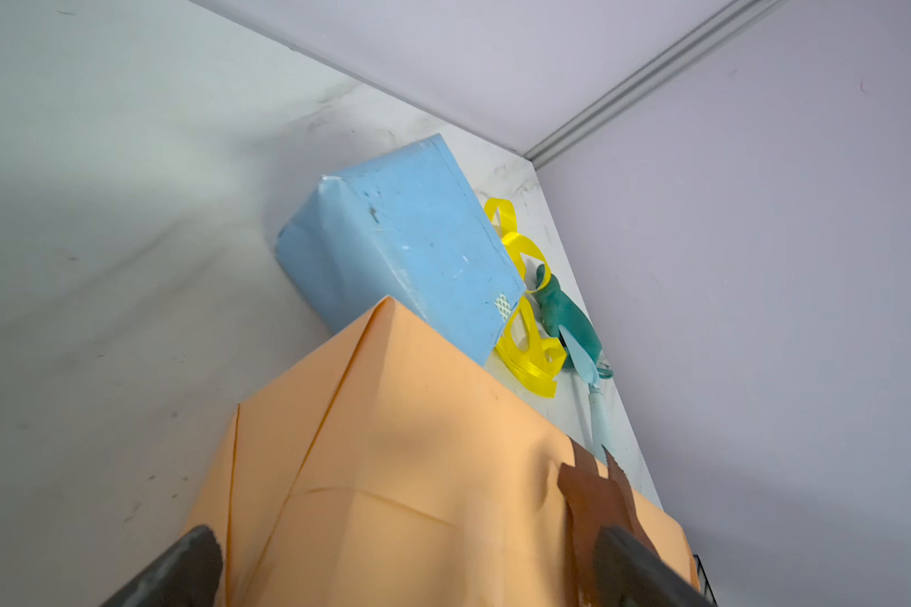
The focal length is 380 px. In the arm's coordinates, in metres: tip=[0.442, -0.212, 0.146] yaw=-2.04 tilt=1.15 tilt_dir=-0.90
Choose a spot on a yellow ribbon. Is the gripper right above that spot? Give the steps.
Yellow ribbon: at (536, 364)
Going straight down, the gripper lands at: (226, 554)
Offset right in the image ~ 0.298 m
Offset up in the image ~ 0.179 m
Image right, in the arm's axes = (cos(yaw), sin(yaw)) = (cos(-2.04), sin(-2.04)) = (-0.452, -0.892)
Image up, in the arm's axes = (-sin(yaw), cos(yaw)) = (0.892, -0.452)
Move = offset right * image right + offset up * image up = 0.298 * (-0.452, -0.892) + 0.179 * (0.892, -0.452) = (0.025, -0.347) m
Target = tip + move = (0.442, -0.212) + (0.025, -0.347) = (0.467, -0.559) m
Length of the move = sqrt(0.025**2 + (-0.347)**2) = 0.348 m
Lined up (within 0.02 m)? 0.348 >= 0.02, so no
